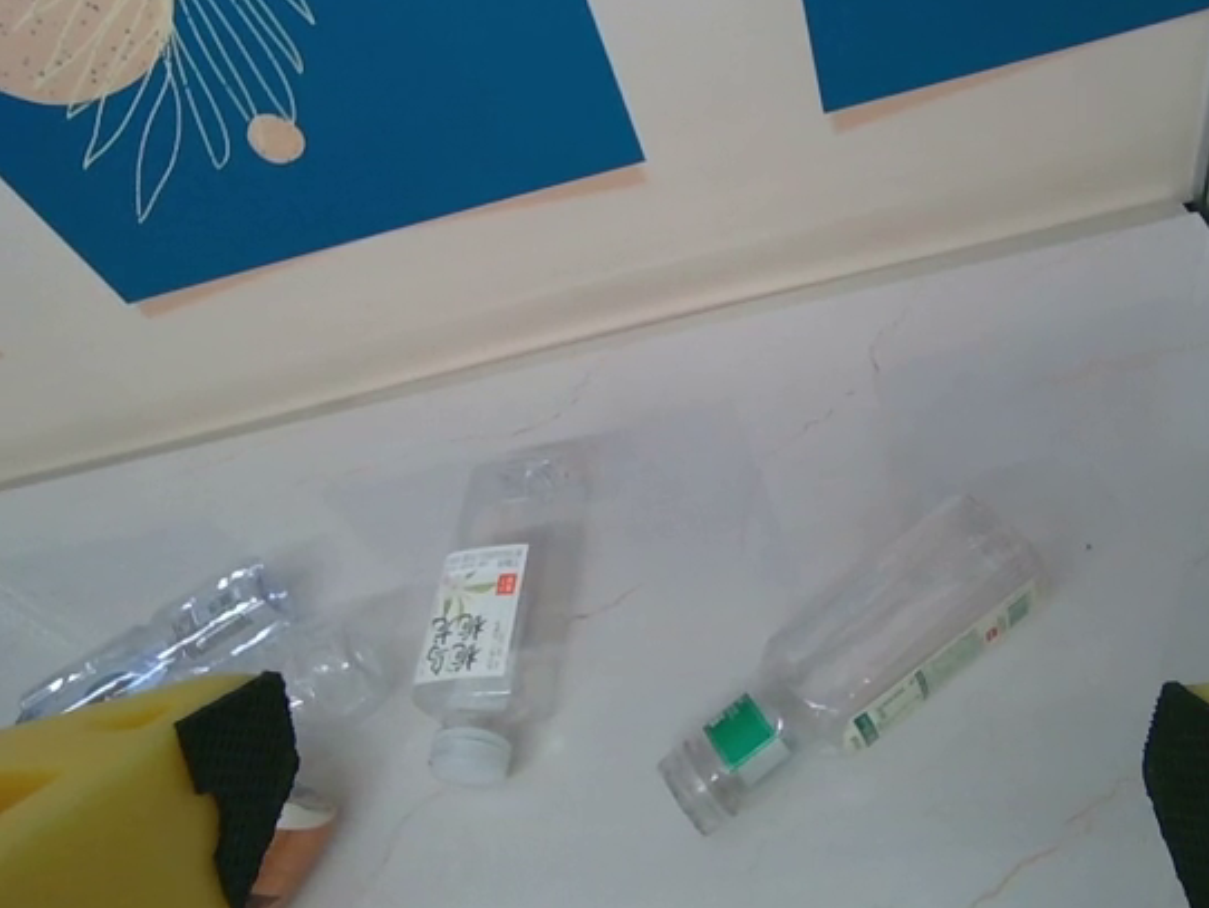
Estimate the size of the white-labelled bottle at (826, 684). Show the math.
True size ≈ 19.9 cm
Edge pixels: (680, 804), (1014, 532)
Apparent size = √((1014 − 680)² + (804 − 532)²) = 431 px
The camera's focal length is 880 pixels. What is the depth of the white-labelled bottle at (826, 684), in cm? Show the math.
Distance = focal length × true size ÷ apparent size = 880 × 19.9 ÷ 431 = 40.6 cm
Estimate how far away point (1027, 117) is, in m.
0.59
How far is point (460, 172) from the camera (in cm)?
59.7
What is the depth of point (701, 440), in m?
0.59
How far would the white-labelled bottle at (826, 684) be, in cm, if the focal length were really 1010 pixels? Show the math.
Distance = focal length × true size ÷ apparent size = 1010 × 19.9 ÷ 431 = 46.6 cm
